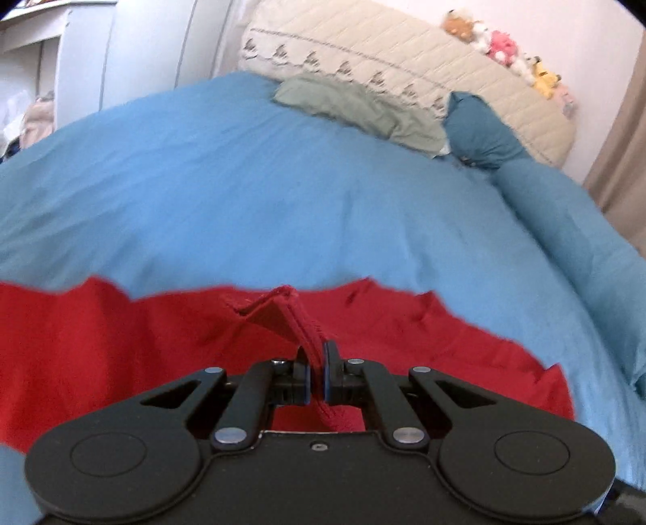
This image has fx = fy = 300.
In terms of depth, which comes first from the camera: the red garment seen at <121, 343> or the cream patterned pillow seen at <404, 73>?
the red garment
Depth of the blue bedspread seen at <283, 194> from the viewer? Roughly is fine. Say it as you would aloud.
forty centimetres
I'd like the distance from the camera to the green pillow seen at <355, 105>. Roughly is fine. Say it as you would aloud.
eighty-seven centimetres
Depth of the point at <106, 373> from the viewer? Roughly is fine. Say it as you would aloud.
fifteen centimetres
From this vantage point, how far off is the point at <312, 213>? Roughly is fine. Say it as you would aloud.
thirty-nine centimetres
